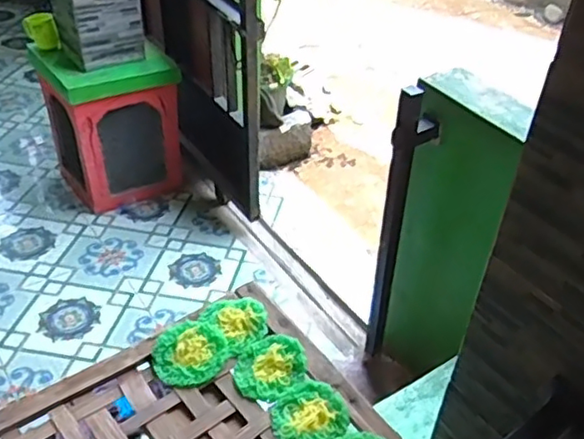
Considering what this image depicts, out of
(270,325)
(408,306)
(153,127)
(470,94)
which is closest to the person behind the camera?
(270,325)

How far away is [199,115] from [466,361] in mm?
1749

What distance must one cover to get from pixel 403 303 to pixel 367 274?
53.3 centimetres

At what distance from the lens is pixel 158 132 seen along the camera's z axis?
2448 mm

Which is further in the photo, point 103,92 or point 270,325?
point 103,92

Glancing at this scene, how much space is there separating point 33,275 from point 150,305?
43.9 cm

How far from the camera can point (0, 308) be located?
210.0 centimetres

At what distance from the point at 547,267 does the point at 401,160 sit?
2.560ft

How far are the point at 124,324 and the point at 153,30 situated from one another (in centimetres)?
121.6

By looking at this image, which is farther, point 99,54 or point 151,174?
point 151,174

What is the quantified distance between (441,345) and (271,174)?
131.5 cm

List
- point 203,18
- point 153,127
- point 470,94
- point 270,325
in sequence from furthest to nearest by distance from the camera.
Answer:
point 153,127 > point 203,18 > point 470,94 > point 270,325

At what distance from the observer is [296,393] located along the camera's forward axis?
26.45 inches

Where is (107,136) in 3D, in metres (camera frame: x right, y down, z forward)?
(-0.654, -0.296, 2.318)

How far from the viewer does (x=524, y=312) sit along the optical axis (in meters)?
0.720

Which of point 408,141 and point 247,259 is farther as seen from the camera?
point 247,259

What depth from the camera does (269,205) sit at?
2.533 metres

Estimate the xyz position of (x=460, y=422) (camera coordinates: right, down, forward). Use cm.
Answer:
(25.6, 31.0, 91.2)

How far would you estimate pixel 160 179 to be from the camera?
257.0cm

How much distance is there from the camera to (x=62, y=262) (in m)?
2.280

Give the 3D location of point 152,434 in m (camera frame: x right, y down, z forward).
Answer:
(-0.139, 0.218, 0.648)

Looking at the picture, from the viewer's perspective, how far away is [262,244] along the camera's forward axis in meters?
2.376

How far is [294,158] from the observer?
9.457ft
